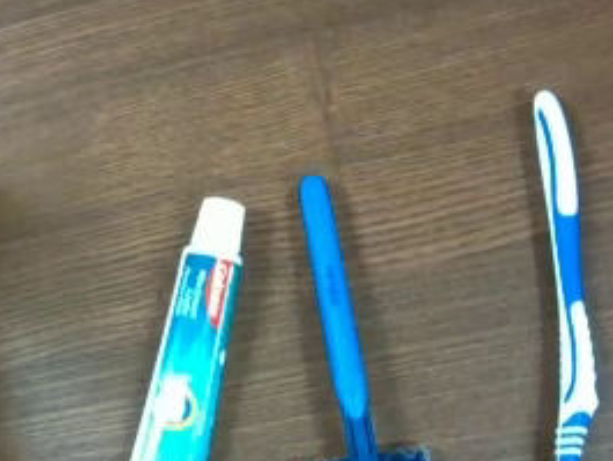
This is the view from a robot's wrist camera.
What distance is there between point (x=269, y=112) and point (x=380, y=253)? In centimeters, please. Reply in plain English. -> The distance from point (x=269, y=112) to point (x=380, y=253) is 7.2 centimeters.
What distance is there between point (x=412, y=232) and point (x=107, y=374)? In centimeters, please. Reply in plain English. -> The distance from point (x=412, y=232) to point (x=107, y=374) is 12.5 centimeters.
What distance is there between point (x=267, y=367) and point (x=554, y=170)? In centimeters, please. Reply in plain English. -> The distance from point (x=267, y=367) to point (x=554, y=170) is 12.3 centimeters.
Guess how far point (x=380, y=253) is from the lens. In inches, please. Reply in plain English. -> Along the camera's viewing axis, point (x=380, y=253) is 11.2 inches out.
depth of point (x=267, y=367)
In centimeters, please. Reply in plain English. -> From the lens, point (x=267, y=367) is about 27.2 centimeters away.
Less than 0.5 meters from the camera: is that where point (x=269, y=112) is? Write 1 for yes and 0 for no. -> 1
